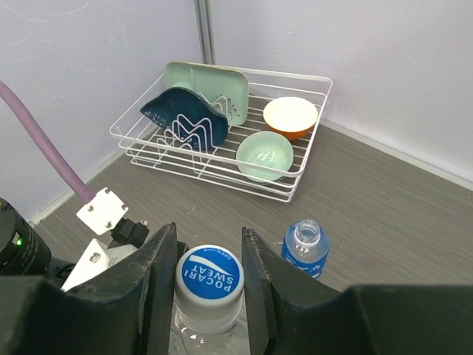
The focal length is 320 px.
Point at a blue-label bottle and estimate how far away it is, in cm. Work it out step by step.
Position in the image: (306, 247)
Opposite edges: (286, 231), (326, 258)
Size in the image = sqrt((326 - 286)^2 + (258 - 231)^2) = 48 px
Physical size ≈ 5.9 cm
Depth = focal length * physical size / size in the image = 320 * 5.9 / 48 = 39.3 cm
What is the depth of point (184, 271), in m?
0.130
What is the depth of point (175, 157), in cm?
70.8
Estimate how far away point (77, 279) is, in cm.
16.6
